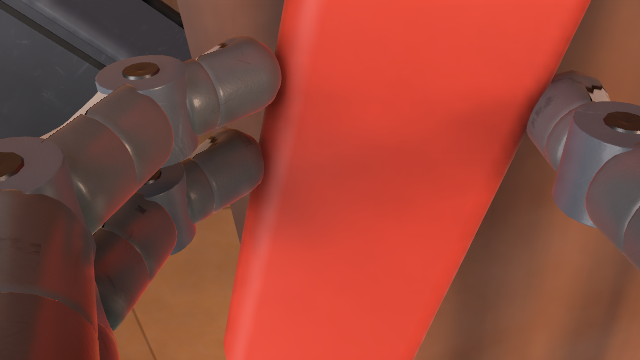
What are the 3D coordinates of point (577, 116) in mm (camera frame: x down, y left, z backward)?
(-12, -49, -105)

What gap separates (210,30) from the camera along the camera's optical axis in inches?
6.29

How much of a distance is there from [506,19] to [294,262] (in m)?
0.08

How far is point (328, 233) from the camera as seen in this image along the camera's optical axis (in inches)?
5.46

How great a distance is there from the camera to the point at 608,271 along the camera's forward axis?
219mm

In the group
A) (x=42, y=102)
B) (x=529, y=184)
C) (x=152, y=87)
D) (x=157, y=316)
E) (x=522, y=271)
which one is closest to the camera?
(x=152, y=87)

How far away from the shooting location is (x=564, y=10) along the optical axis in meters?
0.11

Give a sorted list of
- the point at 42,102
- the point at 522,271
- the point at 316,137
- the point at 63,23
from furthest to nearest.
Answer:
the point at 42,102 → the point at 63,23 → the point at 522,271 → the point at 316,137

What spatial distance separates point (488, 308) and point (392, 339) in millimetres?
84

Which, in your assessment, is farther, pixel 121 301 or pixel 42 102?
pixel 42 102

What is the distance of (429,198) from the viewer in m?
0.13

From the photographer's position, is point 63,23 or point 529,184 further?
point 63,23

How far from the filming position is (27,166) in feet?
0.25

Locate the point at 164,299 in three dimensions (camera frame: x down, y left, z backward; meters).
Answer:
(0.282, 0.367, -1.311)

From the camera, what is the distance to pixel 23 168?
0.07 m

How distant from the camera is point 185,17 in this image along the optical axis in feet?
0.52

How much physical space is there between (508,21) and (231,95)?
0.06m

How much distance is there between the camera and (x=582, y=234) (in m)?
0.21

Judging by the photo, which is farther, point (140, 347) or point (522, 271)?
point (140, 347)

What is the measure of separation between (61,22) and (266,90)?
2.130ft

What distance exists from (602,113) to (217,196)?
80 millimetres

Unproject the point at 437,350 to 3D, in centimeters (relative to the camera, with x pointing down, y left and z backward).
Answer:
(7.5, -5.2, -24.5)
